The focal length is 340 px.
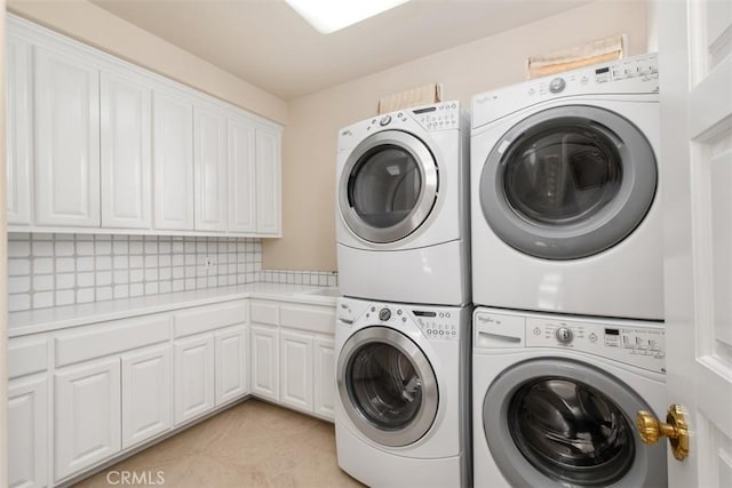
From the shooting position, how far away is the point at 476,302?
1415 millimetres

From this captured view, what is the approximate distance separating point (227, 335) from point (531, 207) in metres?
2.08

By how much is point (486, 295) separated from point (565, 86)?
0.83m

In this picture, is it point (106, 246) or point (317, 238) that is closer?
point (106, 246)

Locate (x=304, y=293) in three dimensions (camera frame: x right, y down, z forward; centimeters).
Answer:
(-46, 37, 251)

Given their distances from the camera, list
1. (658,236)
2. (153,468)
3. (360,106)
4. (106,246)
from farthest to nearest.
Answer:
(360,106)
(106,246)
(153,468)
(658,236)

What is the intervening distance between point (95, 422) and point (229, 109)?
2222 mm

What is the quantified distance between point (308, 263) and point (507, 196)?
2.02 meters

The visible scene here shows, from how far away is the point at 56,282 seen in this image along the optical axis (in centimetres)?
198

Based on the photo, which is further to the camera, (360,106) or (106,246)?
(360,106)

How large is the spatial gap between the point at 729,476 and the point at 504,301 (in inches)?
33.9

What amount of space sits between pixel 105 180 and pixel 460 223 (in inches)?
79.0

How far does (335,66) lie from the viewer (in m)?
2.55

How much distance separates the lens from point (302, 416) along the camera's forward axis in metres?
2.41

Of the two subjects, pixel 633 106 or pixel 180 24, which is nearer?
pixel 633 106

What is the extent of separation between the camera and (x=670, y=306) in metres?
0.64

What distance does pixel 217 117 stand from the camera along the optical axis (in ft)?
8.52

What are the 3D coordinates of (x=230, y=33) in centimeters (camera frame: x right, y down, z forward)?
(-86, -134, 213)

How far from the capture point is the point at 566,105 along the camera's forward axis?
120 cm

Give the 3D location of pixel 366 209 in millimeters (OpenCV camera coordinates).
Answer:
(3, -177, 1734)

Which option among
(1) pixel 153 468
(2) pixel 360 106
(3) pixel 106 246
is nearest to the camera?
(1) pixel 153 468

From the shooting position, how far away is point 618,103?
113 cm

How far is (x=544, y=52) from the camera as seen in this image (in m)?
2.02
